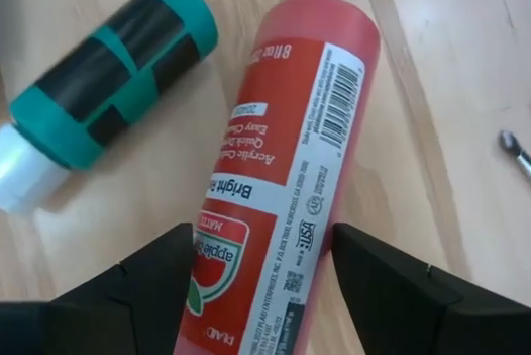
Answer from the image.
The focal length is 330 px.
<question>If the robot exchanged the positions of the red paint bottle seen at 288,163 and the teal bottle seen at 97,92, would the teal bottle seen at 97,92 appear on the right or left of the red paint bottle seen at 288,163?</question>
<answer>Right</answer>
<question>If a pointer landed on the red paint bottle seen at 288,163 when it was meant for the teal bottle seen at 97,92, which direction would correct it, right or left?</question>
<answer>Left</answer>
